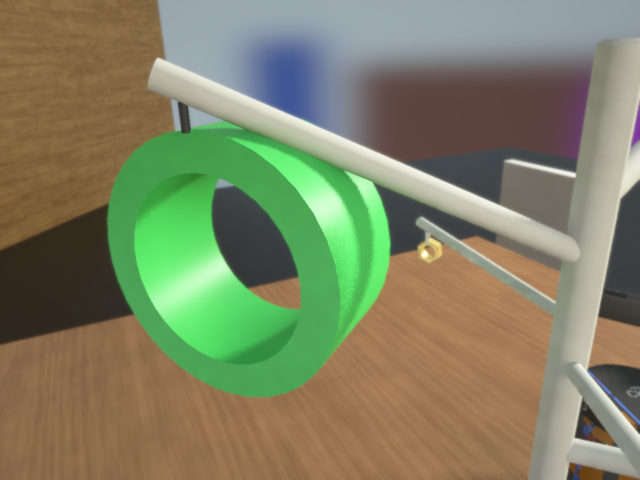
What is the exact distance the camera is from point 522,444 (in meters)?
0.485

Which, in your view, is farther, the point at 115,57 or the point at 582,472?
the point at 115,57

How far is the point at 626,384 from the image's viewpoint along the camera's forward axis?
0.358 metres

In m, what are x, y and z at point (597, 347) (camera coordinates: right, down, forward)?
(0.361, 0.140, 0.636)

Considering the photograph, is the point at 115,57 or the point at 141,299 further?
the point at 115,57

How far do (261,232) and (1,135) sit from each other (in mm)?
1811

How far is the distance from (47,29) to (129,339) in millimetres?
3684

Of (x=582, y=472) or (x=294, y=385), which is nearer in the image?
(x=294, y=385)

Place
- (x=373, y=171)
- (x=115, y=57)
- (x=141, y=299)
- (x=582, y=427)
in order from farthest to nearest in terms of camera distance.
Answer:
(x=115, y=57), (x=582, y=427), (x=141, y=299), (x=373, y=171)

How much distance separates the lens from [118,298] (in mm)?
2543

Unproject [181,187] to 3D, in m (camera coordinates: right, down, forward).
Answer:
(-0.057, -0.022, 0.201)

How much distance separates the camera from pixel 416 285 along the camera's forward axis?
0.821 m

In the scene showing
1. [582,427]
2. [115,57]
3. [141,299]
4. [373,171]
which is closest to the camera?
[373,171]

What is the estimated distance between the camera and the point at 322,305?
0.162 m

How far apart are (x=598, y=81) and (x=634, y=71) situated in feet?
0.036

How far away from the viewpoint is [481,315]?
2.368 feet

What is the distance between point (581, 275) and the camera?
0.648ft

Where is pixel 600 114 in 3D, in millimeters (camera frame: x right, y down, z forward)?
(101, -45, 177)

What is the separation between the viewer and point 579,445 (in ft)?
0.752

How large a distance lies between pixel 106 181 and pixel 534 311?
414.7 centimetres

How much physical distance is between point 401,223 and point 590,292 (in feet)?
10.990

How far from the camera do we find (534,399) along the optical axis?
0.546 metres

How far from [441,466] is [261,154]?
0.413 meters
